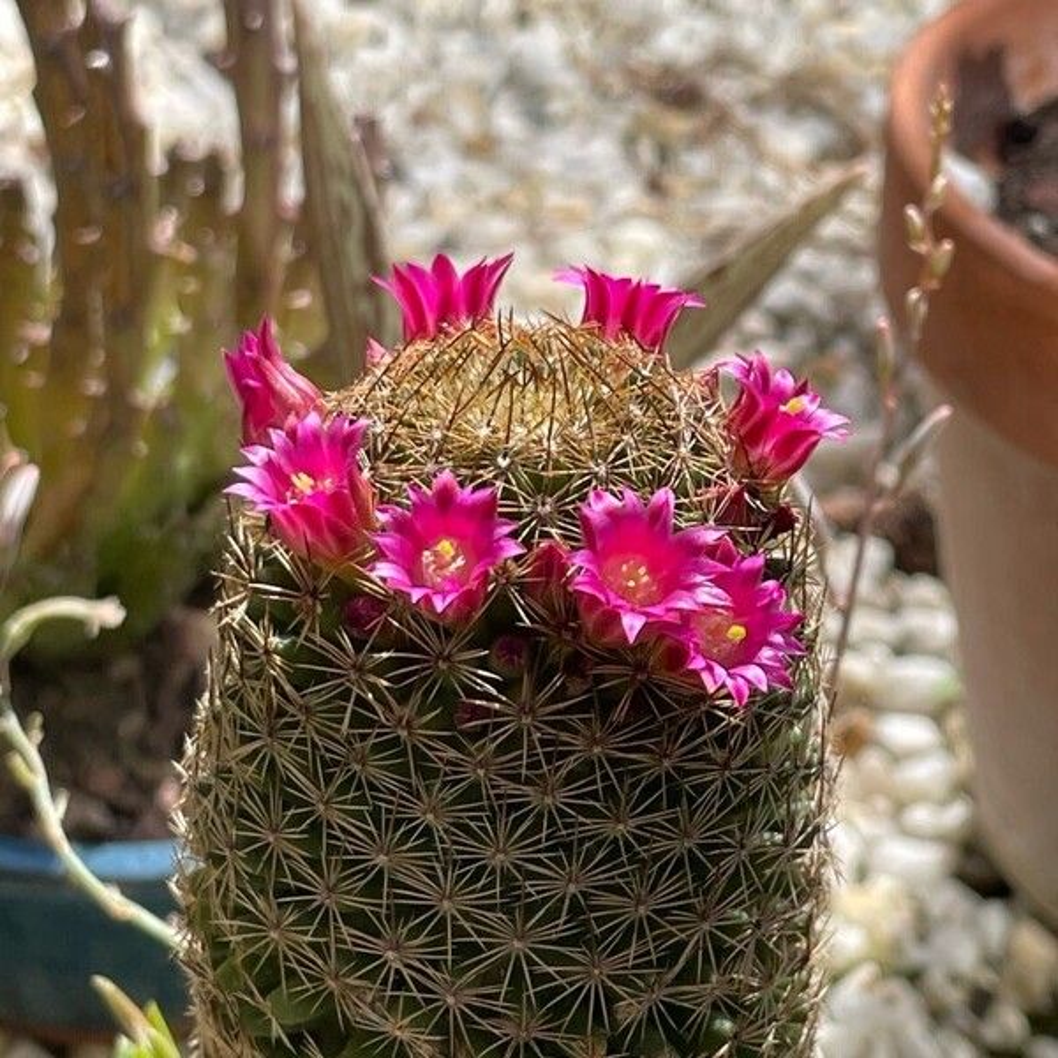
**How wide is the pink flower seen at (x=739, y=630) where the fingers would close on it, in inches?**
A grasp on the pink flower seen at (x=739, y=630) requires a jaw opening of about 0.6in.

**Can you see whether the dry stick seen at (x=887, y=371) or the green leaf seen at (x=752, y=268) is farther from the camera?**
When the dry stick seen at (x=887, y=371) and the green leaf seen at (x=752, y=268) are compared by camera distance, the farther is the green leaf.

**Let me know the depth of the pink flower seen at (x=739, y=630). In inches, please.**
Relative to the camera, the pink flower seen at (x=739, y=630) sits at a depth of 11.7in.

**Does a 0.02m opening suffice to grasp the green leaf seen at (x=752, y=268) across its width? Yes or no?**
Yes

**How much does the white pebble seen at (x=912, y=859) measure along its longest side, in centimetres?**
The estimated length of the white pebble seen at (x=912, y=859) is 1.7cm.

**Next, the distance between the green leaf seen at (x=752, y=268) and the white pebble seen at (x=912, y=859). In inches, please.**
The distance of the green leaf seen at (x=752, y=268) from the white pebble seen at (x=912, y=859) is about 5.6in.

